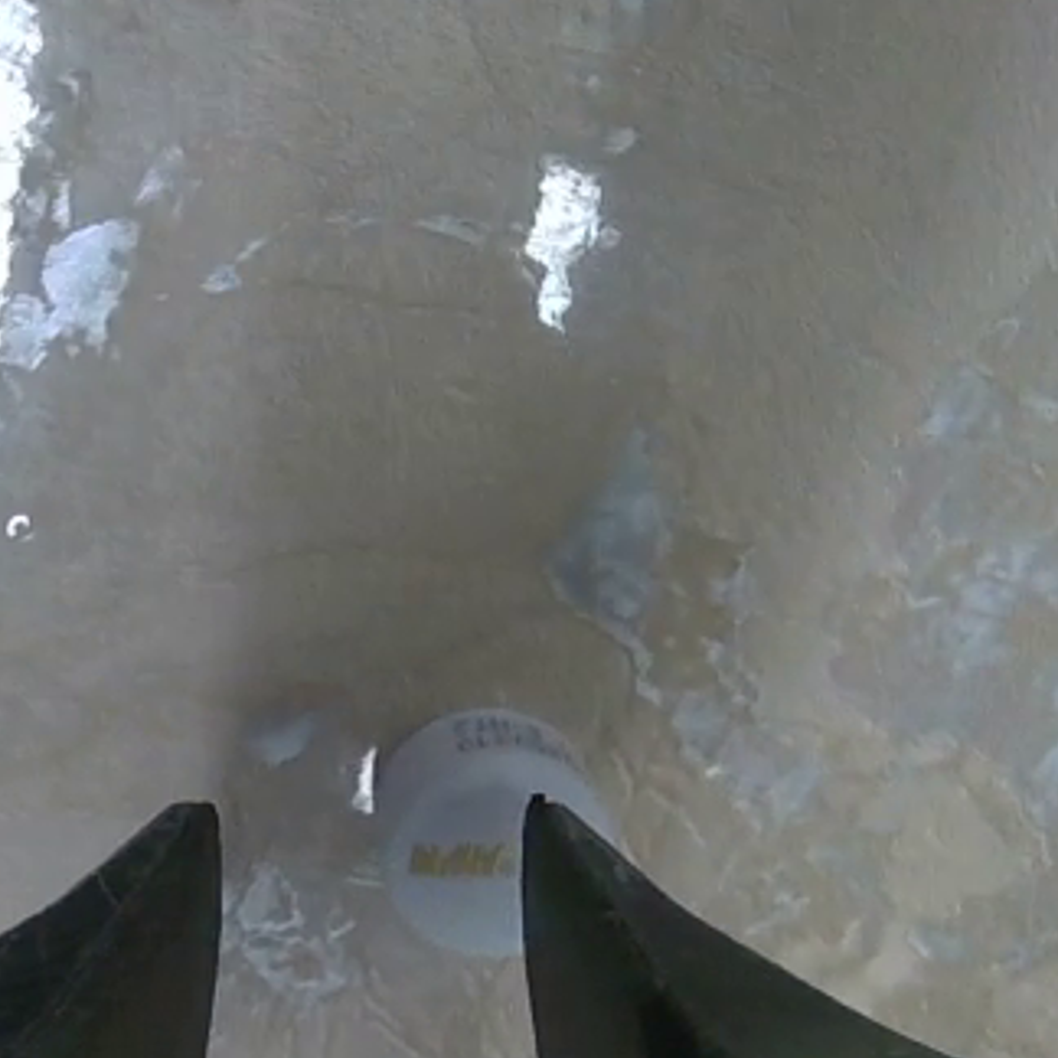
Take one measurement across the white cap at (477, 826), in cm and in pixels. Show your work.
Real span ≈ 3.0 cm
Edges: (405, 917), (554, 731)
Apparent span = √((554 − 405)² + (917 − 731)²) = 238 px
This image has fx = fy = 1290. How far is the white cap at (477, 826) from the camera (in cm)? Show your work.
Distance from the camera = focal length × real span ÷ apparent span = 1290 × 3.0 ÷ 238 = 16.3 cm
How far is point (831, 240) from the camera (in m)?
0.145
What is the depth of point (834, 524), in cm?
15.8
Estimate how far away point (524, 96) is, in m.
0.138
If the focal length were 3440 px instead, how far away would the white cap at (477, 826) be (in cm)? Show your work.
Distance from the camera = focal length × real span ÷ apparent span = 3440 × 3.0 ÷ 238 = 43.4 cm
